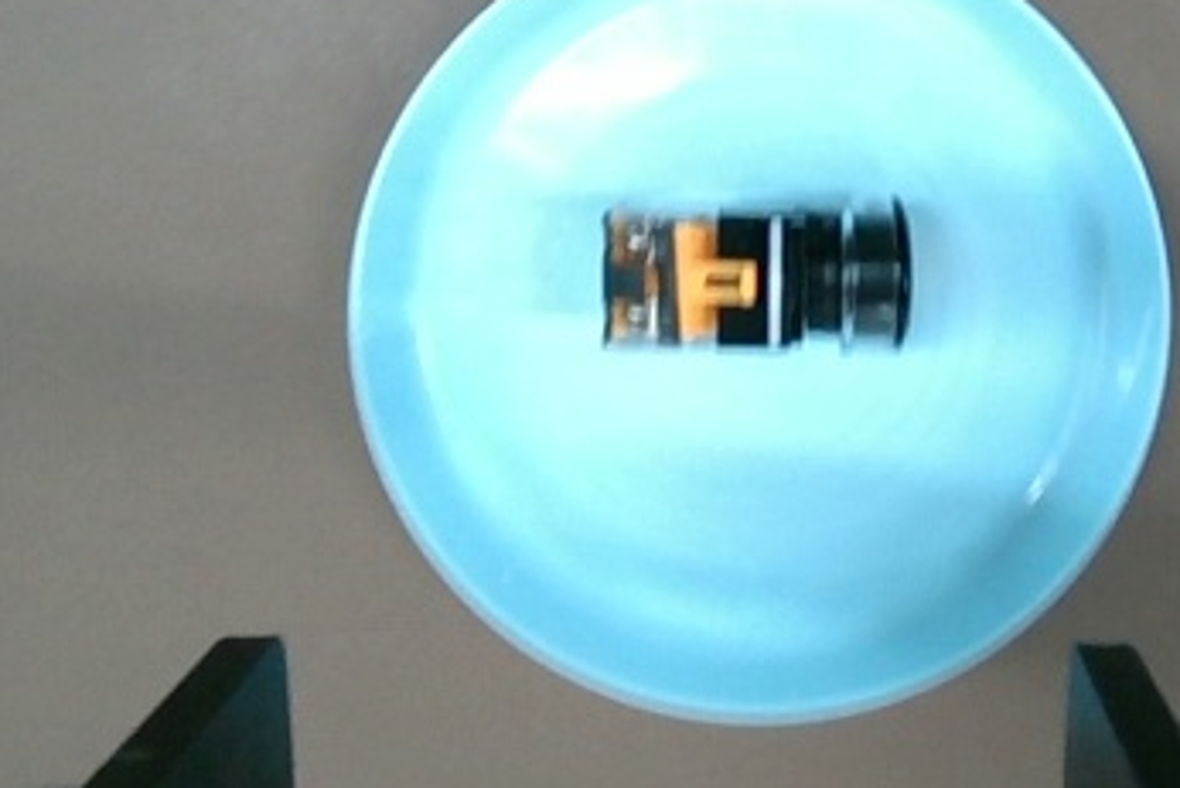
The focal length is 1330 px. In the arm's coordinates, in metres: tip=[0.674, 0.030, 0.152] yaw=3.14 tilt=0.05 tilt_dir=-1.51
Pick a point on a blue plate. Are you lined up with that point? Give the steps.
Blue plate: pixel (724, 533)
Going straight down, the gripper lands at: (721, 457)
Error right in the image ≈ 0.001 m
Error up in the image ≈ -0.019 m
Image right, in the arm's axes = (cos(yaw), sin(yaw)) = (cos(3.14), sin(3.14)) = (-1.000, 0.002)
Image up, in the arm's axes = (-sin(yaw), cos(yaw)) = (-0.002, -1.000)
Move = error right × image right + error up × image up = 0.001 × (-1.000, 0.002) + (-0.019) × (-0.002, -1.000) = (-0.001, 0.019) m
Target = tip + move = (0.674, 0.030) + (-0.001, 0.019) = (0.673, 0.049) m
Length of the move = √((-0.001)² + 0.019²) = 0.019 m
Lined up (within 0.02 m)? 0.019 < 0.02, so yes
